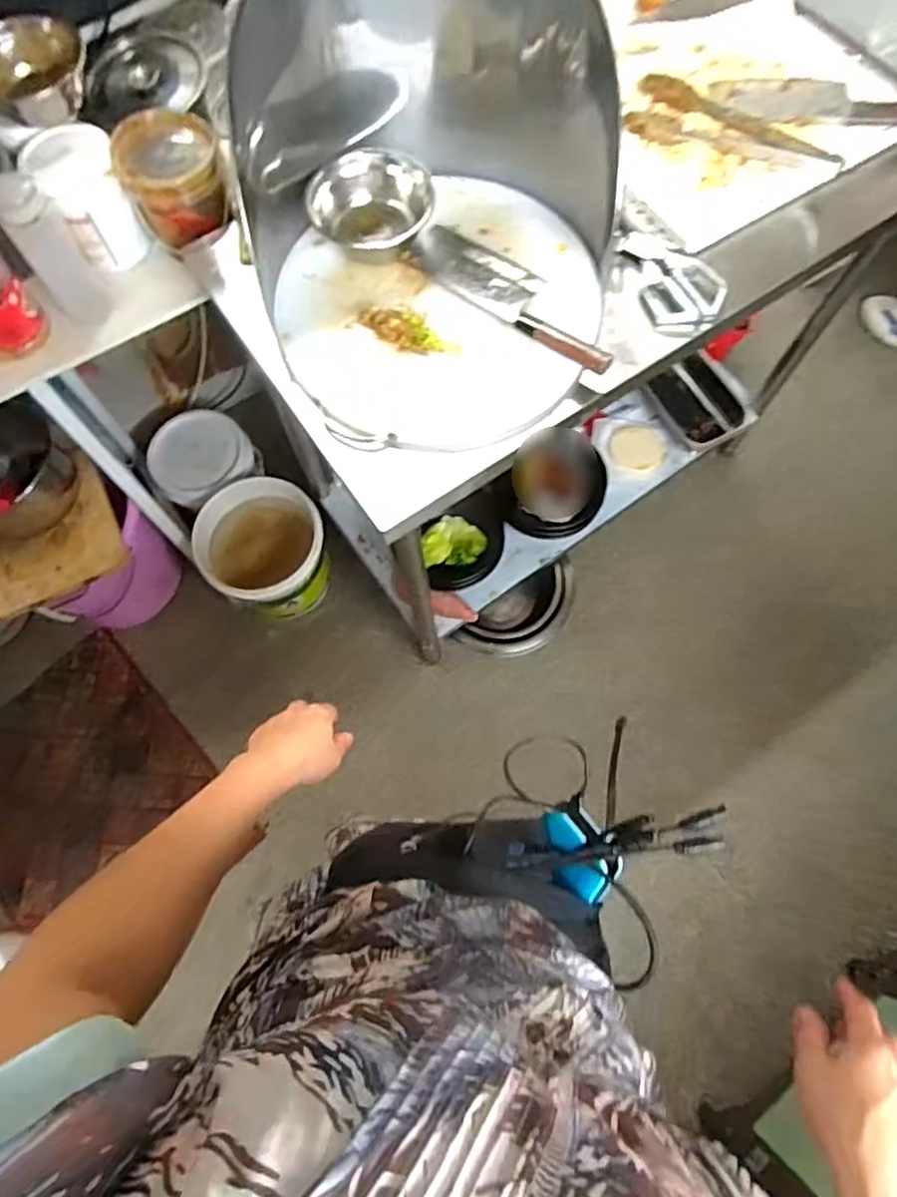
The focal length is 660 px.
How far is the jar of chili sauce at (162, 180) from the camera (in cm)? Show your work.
Edge pixels: (172, 110), (172, 250)
True span ≈ 19.1 cm
Apparent span = 250 - 110 = 140 px
Distance = focal length × true span / apparent span = 660 × 19.1 / 140 = 90.0 cm
